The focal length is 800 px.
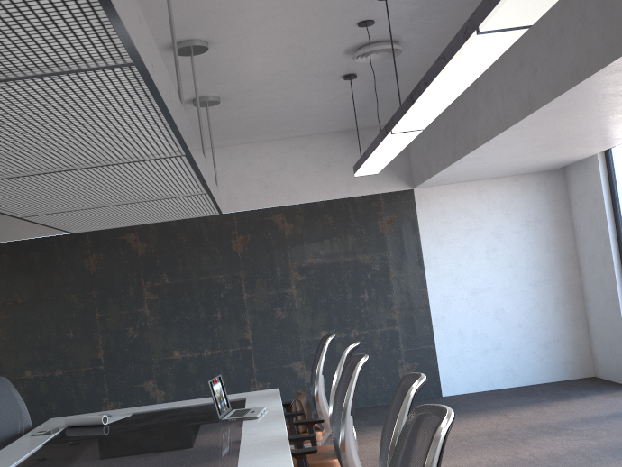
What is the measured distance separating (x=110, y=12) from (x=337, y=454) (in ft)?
10.5

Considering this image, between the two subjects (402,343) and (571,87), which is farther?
(402,343)

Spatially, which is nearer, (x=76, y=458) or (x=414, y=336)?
(x=76, y=458)

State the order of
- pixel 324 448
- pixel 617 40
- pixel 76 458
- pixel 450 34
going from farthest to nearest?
pixel 450 34, pixel 324 448, pixel 76 458, pixel 617 40

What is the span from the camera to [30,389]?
9402 millimetres

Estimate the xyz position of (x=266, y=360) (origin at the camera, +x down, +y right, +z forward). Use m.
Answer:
(1.53, -0.54, 9.60)

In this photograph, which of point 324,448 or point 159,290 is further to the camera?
point 159,290

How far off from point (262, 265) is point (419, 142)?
2.35 meters

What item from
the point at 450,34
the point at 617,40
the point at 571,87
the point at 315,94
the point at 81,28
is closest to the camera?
the point at 81,28

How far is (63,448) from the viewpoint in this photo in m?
4.97

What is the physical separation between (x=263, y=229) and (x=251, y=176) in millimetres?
665

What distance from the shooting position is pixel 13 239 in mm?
9502

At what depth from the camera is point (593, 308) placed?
9.63m

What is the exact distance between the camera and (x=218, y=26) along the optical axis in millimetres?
5314

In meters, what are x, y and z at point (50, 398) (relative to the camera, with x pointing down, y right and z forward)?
(1.98, -3.13, 9.41)

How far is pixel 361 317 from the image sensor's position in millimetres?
9708

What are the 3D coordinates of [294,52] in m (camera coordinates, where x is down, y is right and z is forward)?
(-1.39, -0.13, 6.18)

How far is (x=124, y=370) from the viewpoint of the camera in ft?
31.1

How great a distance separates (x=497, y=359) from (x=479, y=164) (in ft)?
9.06

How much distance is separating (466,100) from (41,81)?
207 inches

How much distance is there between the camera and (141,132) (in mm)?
3341

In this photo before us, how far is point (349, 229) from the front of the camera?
977 centimetres

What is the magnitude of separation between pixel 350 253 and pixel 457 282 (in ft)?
4.42
